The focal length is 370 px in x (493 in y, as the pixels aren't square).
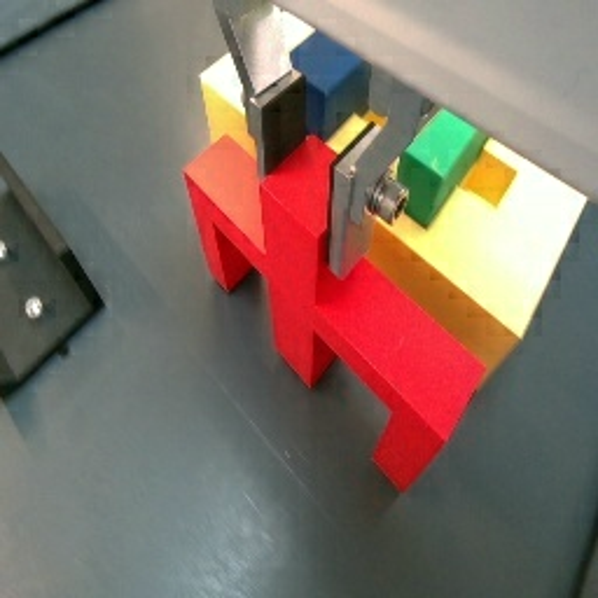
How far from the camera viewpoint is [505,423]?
0.683ft

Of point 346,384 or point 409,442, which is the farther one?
point 346,384

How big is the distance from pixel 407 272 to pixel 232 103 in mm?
140

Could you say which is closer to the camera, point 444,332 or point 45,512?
point 444,332

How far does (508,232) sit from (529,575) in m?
0.130

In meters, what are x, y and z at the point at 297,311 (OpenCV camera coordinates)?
(0.003, 0.005, 0.180)

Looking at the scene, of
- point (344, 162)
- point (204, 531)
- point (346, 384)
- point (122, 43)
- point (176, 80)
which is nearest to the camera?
point (344, 162)

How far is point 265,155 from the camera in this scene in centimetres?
14.3

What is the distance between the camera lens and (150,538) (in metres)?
0.186

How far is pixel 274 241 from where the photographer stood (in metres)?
0.162

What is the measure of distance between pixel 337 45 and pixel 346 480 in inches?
7.49

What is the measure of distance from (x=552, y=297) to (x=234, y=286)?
0.700 feet

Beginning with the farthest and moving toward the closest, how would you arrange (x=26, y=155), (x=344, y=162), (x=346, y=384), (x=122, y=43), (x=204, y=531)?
(x=122, y=43) → (x=26, y=155) → (x=346, y=384) → (x=204, y=531) → (x=344, y=162)

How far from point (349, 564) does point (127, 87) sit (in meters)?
0.345

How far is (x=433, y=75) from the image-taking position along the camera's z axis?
0.068 metres

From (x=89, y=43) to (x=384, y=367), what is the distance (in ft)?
1.287

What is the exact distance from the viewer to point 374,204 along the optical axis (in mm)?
119

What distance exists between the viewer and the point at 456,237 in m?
0.193

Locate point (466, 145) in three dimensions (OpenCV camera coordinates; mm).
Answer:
(88, -58, 183)

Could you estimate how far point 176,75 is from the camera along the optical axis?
344mm

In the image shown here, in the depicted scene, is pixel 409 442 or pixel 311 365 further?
pixel 311 365

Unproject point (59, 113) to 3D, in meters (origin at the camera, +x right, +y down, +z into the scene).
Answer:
(-0.209, -0.125, 0.324)

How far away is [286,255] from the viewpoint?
15.9 cm
